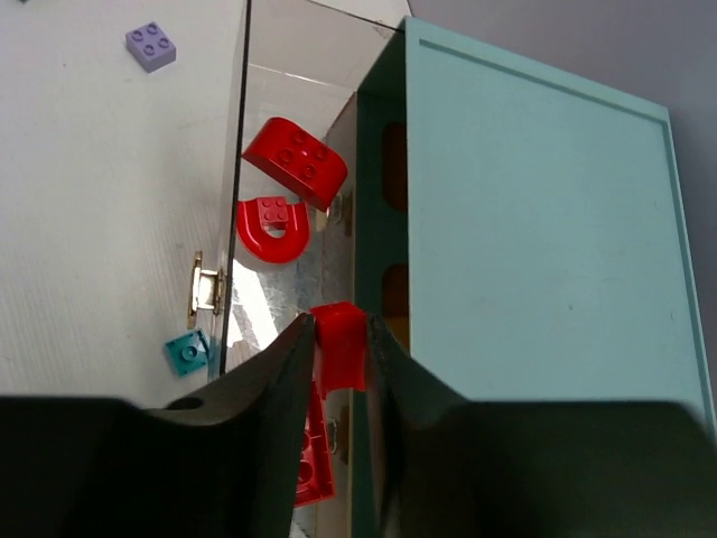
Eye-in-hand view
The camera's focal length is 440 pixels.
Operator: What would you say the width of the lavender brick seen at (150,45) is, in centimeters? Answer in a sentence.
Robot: To fit around the lavender brick seen at (150,45), the fingers should spread 4 cm.
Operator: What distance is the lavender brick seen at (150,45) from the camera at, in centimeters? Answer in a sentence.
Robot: The camera sees the lavender brick seen at (150,45) at a depth of 41 cm.
